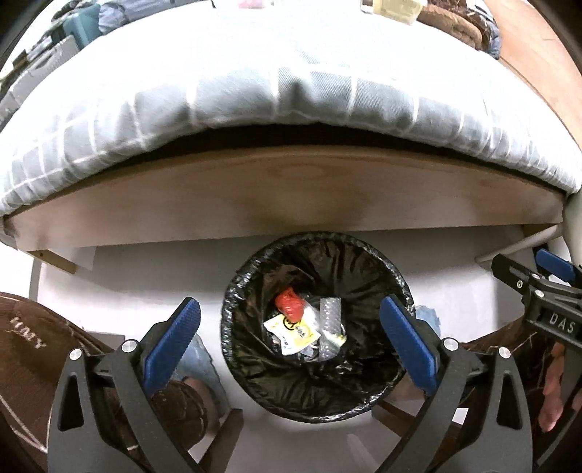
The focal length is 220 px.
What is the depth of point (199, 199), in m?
0.228
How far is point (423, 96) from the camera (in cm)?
11.2
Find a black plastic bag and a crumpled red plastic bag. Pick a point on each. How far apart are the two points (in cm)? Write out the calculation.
Black plastic bag: pixel (317, 395), depth ≈ 29.0 cm
Crumpled red plastic bag: pixel (289, 307), depth ≈ 45.6 cm
Gap across the image ≈ 11.1 cm
Depth gap = 45.6 − 29.0 = 16.6 cm
Straight-line distance = √(gap across the image² + depth gap²) = √(11.1² + 16.6²) = 20.0 cm
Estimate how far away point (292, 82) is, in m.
0.105
